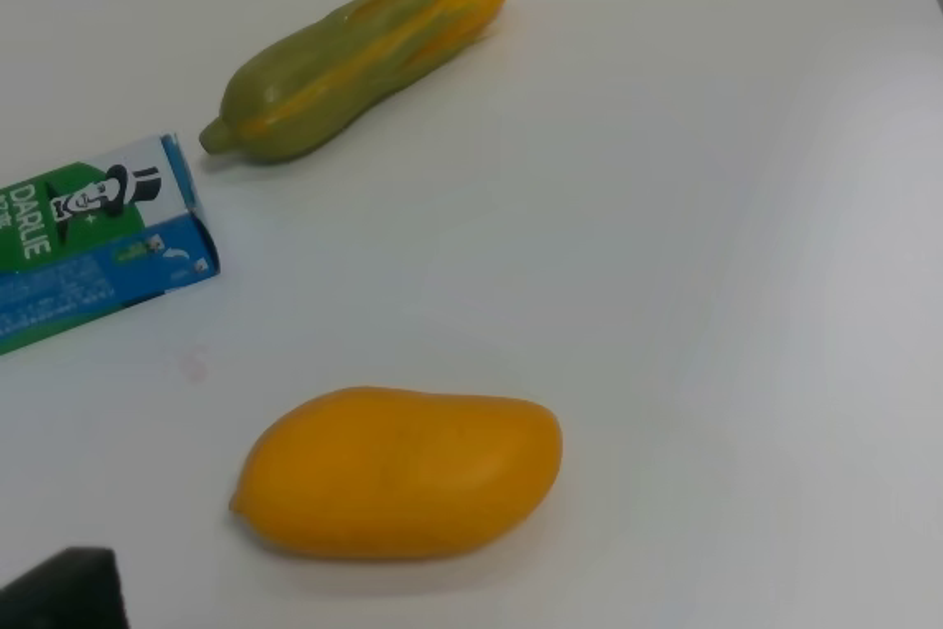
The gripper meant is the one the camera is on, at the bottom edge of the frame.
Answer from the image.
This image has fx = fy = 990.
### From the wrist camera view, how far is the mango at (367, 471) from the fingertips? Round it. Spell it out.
Twenty-four centimetres.

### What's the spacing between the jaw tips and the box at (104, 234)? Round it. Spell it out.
Thirty-nine centimetres.

